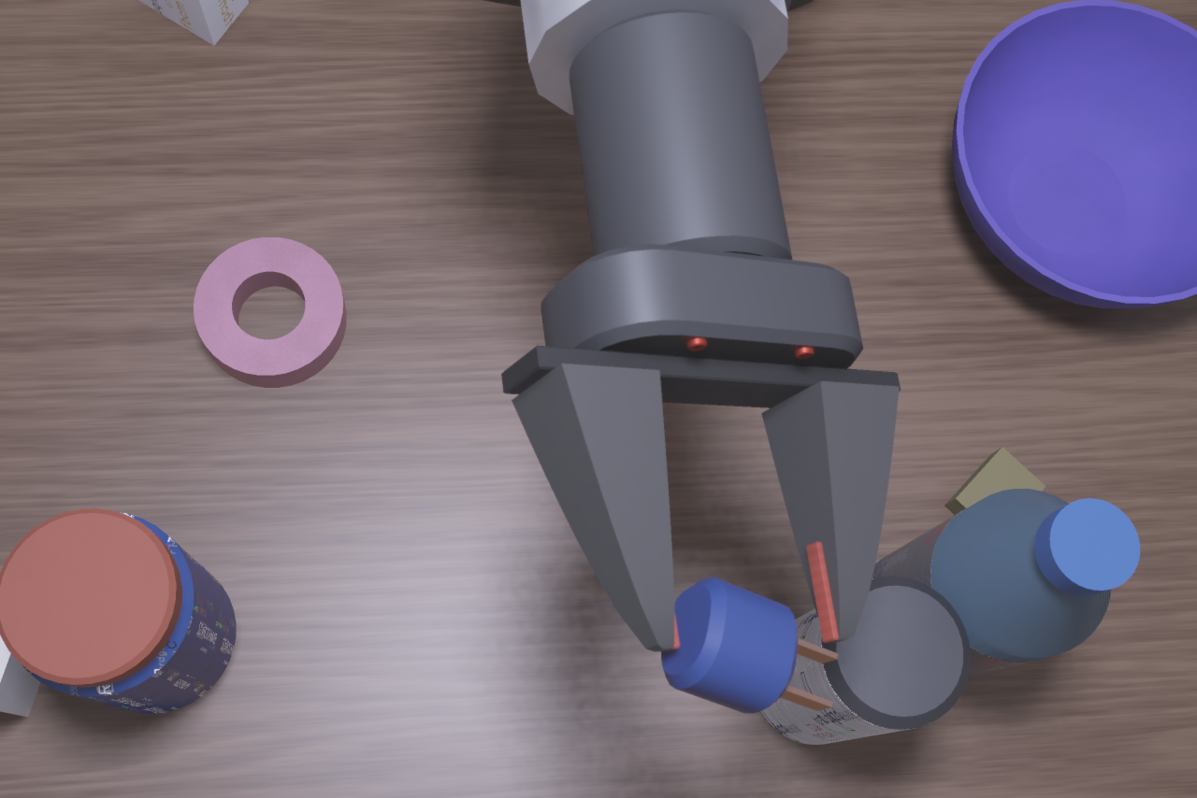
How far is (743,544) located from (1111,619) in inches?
6.70

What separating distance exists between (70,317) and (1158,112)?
20.55 inches

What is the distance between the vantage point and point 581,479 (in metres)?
0.339

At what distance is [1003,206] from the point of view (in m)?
0.682

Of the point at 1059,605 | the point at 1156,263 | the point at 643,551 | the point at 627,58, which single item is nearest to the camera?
the point at 643,551

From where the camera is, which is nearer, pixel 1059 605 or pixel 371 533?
pixel 1059 605

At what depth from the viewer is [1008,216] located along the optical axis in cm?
68.1

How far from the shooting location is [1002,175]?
2.253ft

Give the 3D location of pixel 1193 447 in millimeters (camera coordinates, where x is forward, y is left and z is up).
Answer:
(661, -280, -23)

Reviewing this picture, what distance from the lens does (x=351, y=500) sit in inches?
24.37

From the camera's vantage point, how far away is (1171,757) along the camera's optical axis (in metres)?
0.620

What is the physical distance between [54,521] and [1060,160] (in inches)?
19.35

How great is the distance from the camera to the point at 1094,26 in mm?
665

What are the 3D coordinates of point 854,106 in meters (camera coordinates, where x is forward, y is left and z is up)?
(0.696, -0.127, 0.145)

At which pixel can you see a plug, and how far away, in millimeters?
(738, 648), 334 millimeters

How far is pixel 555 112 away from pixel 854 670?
12.73 inches

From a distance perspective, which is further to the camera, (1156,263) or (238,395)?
(1156,263)

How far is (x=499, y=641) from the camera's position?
0.608m
